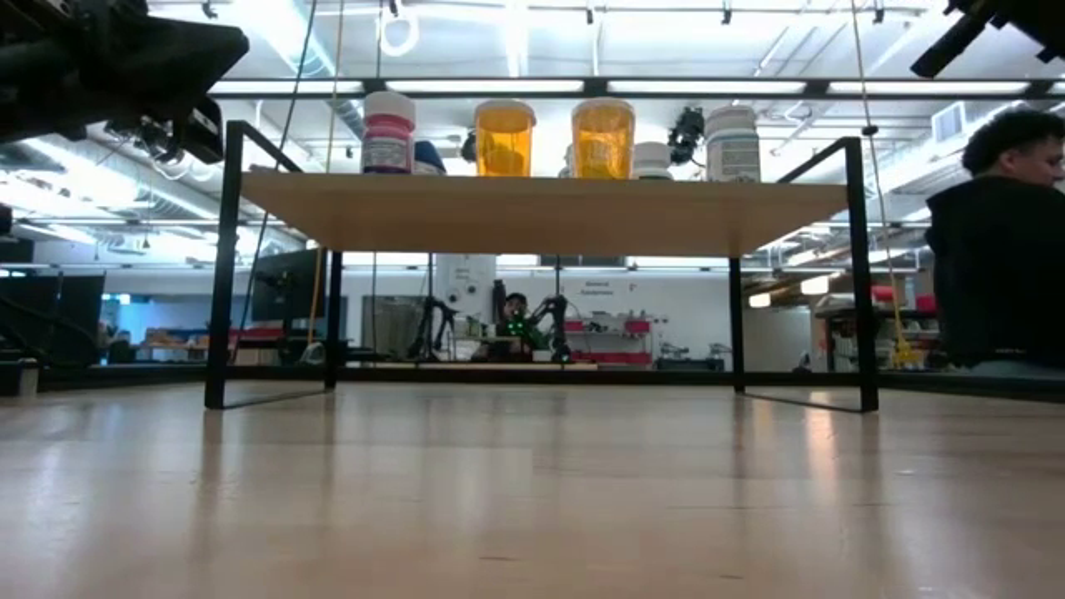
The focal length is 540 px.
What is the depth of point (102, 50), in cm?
32.9
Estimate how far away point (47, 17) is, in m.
0.319
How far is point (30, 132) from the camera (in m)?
0.376
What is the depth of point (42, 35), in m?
0.301
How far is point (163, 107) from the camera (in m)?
0.375
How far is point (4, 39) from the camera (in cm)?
37.7
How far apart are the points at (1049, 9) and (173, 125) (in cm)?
64.5
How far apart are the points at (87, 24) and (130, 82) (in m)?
0.037
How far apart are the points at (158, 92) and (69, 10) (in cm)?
6.5
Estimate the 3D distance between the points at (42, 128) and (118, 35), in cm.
9.7
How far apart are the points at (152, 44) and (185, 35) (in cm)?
2.2
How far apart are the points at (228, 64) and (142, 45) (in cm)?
5.0
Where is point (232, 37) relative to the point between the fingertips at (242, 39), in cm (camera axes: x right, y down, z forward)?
-0.3, 0.3, -0.8
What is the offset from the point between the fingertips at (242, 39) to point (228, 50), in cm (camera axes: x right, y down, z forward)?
-0.6, 1.0, -0.5
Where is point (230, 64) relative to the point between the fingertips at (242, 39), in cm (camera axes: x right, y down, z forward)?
-1.1, 1.5, 0.5
